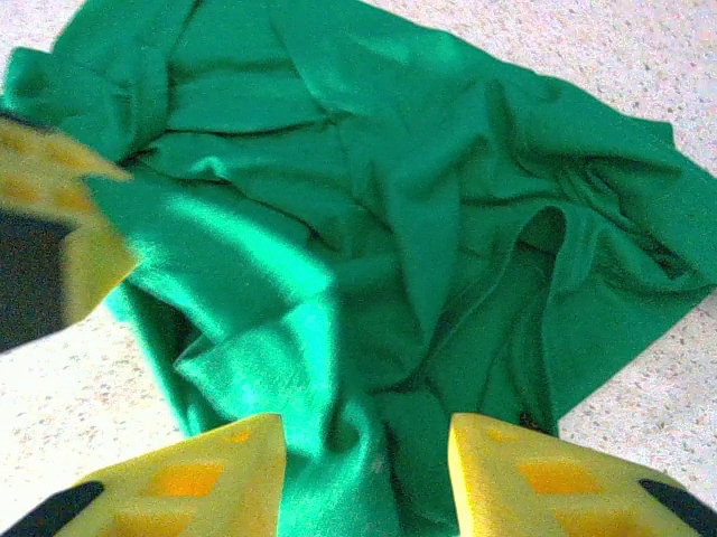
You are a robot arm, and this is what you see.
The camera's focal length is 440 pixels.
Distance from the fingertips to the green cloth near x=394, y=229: 14 centimeters.
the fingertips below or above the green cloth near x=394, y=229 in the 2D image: Below.
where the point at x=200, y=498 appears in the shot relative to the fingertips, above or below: Below.
